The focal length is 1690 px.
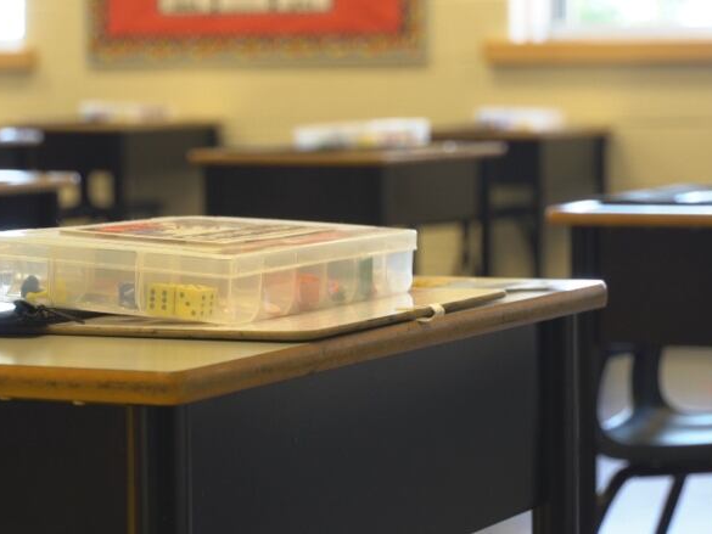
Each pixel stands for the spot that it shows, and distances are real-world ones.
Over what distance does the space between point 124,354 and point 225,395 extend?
0.07 meters

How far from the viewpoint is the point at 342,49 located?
6451 millimetres

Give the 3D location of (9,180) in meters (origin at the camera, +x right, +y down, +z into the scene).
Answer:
(-0.65, -0.16, 3.20)

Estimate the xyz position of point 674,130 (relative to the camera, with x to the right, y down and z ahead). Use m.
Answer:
(1.10, -0.47, 5.83)

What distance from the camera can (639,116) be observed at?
5890mm

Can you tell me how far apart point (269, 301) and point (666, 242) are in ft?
4.05

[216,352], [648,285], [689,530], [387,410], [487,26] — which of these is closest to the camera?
[216,352]

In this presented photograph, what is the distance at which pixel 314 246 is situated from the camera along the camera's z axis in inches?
52.0

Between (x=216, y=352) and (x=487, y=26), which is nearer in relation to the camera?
(x=216, y=352)

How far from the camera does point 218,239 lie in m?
1.32

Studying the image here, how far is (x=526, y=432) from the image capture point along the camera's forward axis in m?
1.57

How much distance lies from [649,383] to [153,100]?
4.58m

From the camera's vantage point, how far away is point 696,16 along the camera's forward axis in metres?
5.88

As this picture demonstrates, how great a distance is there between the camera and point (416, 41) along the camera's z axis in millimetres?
6290

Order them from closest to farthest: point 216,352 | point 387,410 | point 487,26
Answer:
1. point 216,352
2. point 387,410
3. point 487,26

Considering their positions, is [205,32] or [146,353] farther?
[205,32]

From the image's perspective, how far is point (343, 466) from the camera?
1.33 m

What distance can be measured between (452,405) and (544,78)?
4.71 m

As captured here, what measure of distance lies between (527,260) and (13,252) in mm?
4865

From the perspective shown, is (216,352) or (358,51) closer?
(216,352)

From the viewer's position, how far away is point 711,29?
5836 millimetres

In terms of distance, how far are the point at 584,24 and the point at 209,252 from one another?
5.00 meters

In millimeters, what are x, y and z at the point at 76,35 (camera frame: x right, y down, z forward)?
(-1141, -943, 6927)
